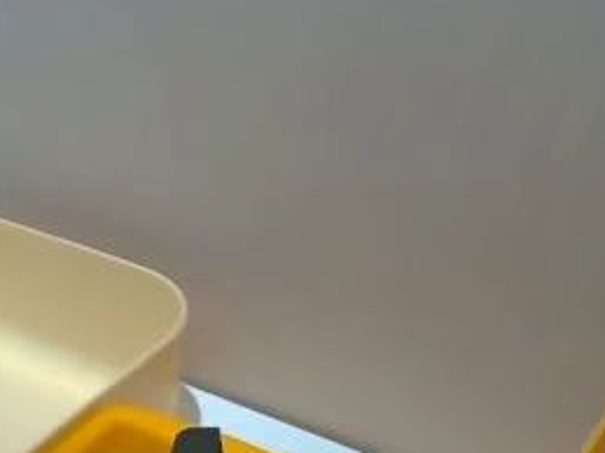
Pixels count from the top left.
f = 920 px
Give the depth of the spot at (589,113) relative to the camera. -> about 37 cm
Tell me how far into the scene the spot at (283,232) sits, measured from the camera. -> about 47 cm
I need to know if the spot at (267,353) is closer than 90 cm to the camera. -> yes
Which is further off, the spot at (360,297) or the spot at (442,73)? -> the spot at (360,297)
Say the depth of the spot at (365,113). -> about 42 cm
